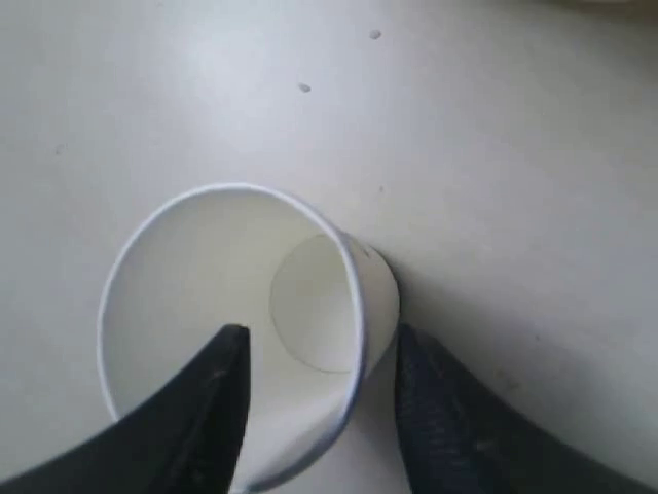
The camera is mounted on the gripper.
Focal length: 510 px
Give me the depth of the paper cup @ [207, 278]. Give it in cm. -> 16.3
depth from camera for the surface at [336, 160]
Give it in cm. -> 20.7
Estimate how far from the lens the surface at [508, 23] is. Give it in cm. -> 18.6
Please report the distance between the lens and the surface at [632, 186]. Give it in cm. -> 16.8
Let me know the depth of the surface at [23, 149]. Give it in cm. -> 27.2
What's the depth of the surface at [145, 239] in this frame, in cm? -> 13.6
